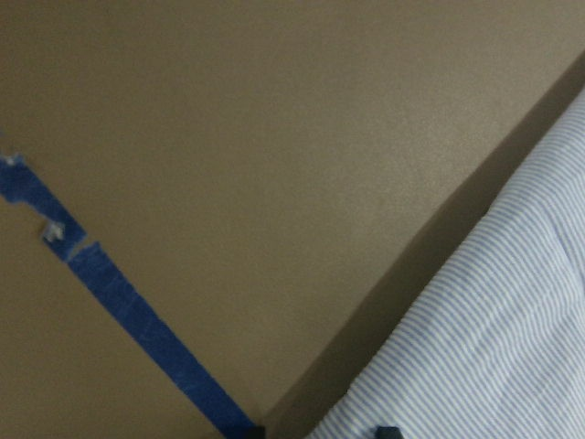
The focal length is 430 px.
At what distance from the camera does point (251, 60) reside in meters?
0.138

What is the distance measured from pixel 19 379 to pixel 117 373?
26mm

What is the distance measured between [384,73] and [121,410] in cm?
14.6

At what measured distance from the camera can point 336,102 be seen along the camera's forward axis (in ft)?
0.496

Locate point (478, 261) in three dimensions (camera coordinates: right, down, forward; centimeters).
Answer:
(7.3, 1.5, 16.7)

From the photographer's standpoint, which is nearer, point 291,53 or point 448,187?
point 291,53

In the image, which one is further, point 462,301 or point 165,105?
point 462,301

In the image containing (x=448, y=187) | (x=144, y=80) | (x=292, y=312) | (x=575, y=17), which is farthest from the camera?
(x=575, y=17)

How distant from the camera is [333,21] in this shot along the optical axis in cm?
14.8

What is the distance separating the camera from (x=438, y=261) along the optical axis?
0.177m

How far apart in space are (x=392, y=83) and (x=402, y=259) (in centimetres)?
6.8

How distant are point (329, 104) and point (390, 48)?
3.4 centimetres

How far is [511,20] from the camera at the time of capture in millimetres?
180

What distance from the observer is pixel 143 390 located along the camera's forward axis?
0.135m

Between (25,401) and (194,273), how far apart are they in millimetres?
60

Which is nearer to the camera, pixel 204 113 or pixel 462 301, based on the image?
pixel 204 113

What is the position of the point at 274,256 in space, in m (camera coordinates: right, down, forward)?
(-0.006, 0.012, 0.147)

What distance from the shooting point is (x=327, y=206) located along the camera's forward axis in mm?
154

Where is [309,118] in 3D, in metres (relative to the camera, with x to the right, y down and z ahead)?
(0.006, -0.036, 0.148)

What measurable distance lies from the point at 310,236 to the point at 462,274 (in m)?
0.063

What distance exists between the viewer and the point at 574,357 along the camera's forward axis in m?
0.192

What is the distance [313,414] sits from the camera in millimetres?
160

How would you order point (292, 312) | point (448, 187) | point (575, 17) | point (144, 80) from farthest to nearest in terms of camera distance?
point (575, 17), point (448, 187), point (292, 312), point (144, 80)
